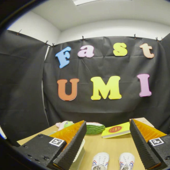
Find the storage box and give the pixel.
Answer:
(78, 155)

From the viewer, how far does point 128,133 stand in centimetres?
52.1

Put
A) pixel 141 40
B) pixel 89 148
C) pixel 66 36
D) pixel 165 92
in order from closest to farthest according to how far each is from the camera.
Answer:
pixel 89 148, pixel 165 92, pixel 141 40, pixel 66 36

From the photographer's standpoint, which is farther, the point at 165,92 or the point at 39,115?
the point at 39,115

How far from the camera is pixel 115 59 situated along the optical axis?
105.1 centimetres

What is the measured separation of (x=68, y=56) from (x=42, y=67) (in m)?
0.524

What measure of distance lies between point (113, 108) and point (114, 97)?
0.152 meters

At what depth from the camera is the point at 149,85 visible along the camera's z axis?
83.5 centimetres

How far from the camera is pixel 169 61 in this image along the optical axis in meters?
0.721

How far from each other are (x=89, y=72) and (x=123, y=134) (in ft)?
3.095

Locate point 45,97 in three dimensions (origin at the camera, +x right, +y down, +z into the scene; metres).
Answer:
(-0.672, 0.214, 1.283)

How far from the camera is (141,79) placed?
88.8 centimetres

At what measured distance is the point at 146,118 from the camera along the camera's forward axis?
0.775 metres

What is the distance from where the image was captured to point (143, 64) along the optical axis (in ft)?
2.987

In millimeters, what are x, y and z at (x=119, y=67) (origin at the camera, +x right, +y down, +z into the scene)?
(433, -266, 1016)

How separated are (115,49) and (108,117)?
107.5 centimetres

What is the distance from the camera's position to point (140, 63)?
92.1cm

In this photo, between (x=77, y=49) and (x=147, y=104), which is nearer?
(x=147, y=104)
